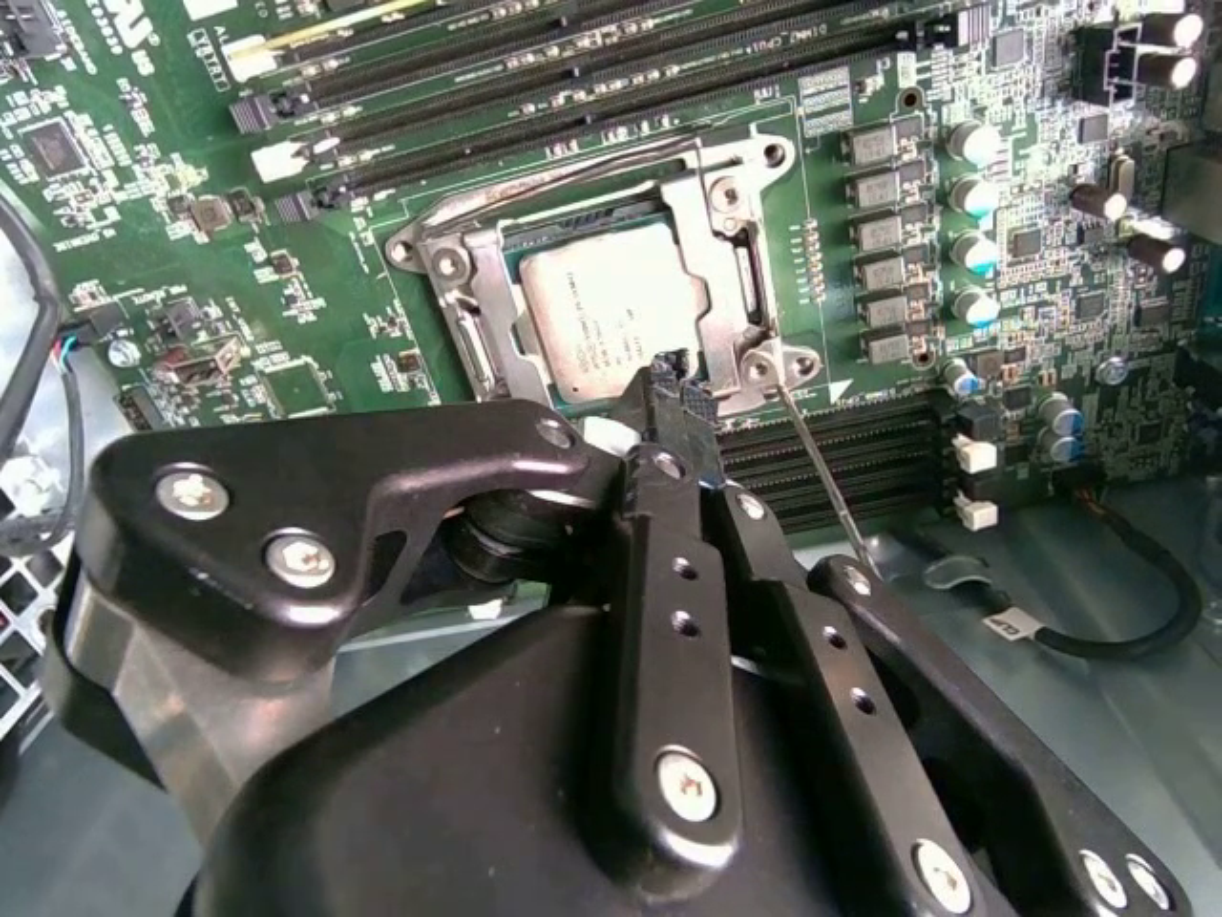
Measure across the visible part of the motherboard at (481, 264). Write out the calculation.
True size ≈ 29.6 cm
Opposite edges: (54, 264), (1207, 264)
Apparent size = 1207 - 54 = 1153 px
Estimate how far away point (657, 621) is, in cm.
8.4
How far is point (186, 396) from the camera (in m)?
0.215
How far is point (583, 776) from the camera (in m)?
0.069
